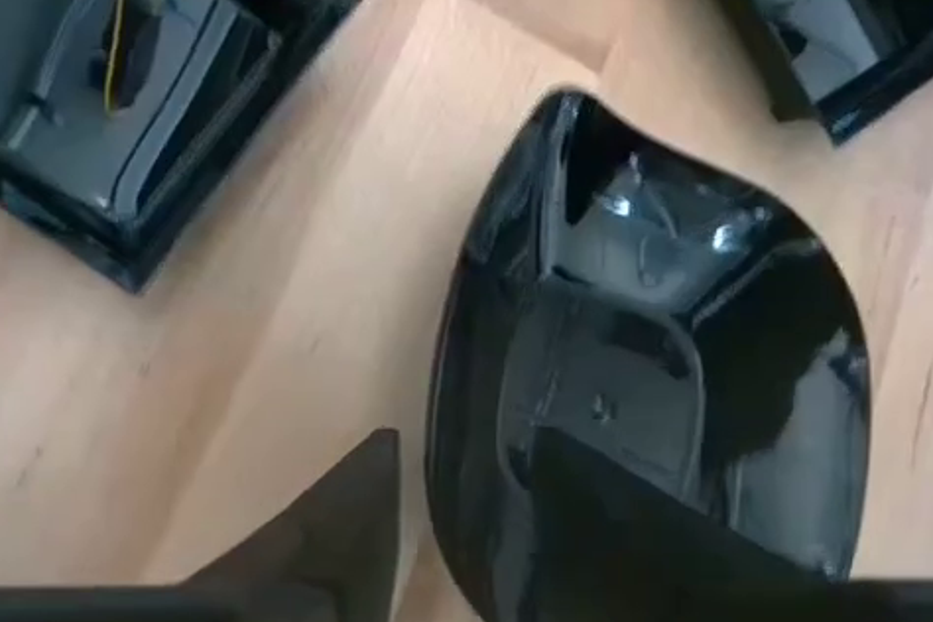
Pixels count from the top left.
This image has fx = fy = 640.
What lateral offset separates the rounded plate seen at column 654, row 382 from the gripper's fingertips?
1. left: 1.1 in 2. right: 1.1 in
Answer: 2
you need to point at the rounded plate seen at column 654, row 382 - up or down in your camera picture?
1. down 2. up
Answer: 2
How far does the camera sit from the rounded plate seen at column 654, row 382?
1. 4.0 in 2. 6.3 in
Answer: 1
